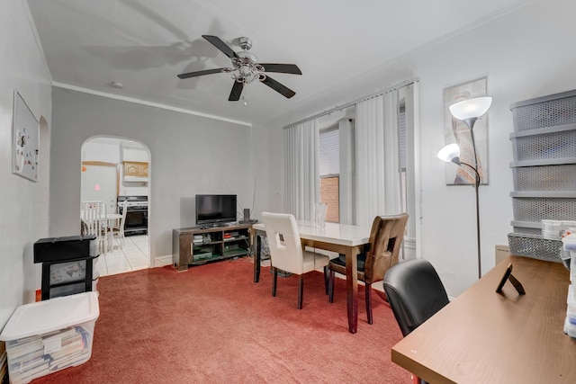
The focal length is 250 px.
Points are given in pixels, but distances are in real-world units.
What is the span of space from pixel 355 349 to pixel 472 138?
188 cm

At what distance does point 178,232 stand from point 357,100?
3213 mm

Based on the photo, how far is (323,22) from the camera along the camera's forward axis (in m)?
2.20

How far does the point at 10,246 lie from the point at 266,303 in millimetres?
2021

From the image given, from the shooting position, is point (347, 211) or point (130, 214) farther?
point (130, 214)

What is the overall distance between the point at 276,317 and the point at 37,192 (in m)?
2.69

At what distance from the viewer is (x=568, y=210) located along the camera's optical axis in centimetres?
154

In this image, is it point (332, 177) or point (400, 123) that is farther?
point (332, 177)

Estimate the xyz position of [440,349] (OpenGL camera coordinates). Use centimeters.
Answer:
(37, -38, -61)

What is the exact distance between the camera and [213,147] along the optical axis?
473cm

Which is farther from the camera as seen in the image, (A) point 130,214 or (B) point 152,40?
(A) point 130,214

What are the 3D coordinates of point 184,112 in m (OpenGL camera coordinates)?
(-1.80, 1.38, -4.38)

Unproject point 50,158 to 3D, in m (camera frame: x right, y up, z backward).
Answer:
(-3.07, 0.43, -3.26)

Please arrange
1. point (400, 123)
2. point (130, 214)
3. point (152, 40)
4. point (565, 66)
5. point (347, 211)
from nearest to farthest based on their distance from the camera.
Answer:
point (565, 66)
point (152, 40)
point (400, 123)
point (347, 211)
point (130, 214)

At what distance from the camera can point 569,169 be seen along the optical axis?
157cm

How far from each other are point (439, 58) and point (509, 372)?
9.16ft

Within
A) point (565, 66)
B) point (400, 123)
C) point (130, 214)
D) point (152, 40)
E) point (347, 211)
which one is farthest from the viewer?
point (130, 214)

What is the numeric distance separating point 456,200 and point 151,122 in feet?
14.1

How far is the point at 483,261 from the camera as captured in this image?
2230 millimetres

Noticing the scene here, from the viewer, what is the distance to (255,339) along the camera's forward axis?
1.95m

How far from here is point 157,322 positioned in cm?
224

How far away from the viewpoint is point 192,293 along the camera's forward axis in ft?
9.47

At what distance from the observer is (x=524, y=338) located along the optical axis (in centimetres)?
66
